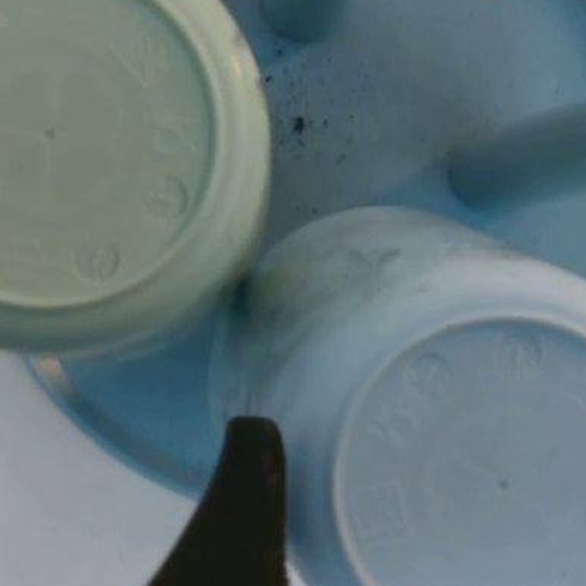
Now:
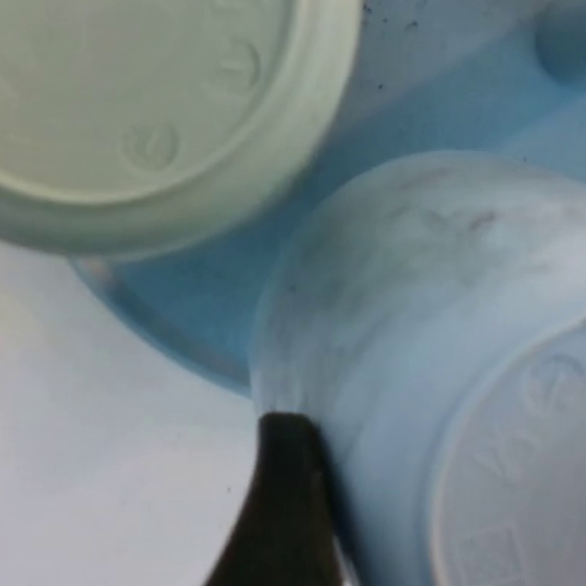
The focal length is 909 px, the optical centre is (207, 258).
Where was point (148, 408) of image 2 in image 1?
[108, 516]
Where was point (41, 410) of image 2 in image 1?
[4, 520]
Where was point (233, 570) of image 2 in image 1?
on the gripper
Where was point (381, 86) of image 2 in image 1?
[316, 212]
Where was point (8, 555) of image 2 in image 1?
out of view
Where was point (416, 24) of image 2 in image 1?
[345, 158]
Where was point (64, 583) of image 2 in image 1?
out of view
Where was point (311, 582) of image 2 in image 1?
on the gripper
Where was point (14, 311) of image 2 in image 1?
out of view
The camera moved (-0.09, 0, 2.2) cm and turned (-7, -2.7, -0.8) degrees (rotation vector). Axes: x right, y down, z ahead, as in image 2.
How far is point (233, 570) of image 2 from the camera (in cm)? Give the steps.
In image 1: it moves with the camera, so can't triangulate
Depth ~ 7.8 cm
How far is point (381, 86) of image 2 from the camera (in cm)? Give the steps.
In image 1: (316, 212)
Lens distortion: small
Corrected for the turn = (316, 212) rotated by (7, 2.7, 0.8) degrees = (363, 101)
Disparity in x = 363 - 381 = -18 px
Pixels from centre = 363 - 207 = 156 px
Depth = (focal length * move right - pixels from centre * move ahead) / disparity = (909 * (-0.09) - 156 * 2.2) / (-18) = (-81.81 - 343.2) / (-18) = -425.01 / (-18) = 23.6 cm
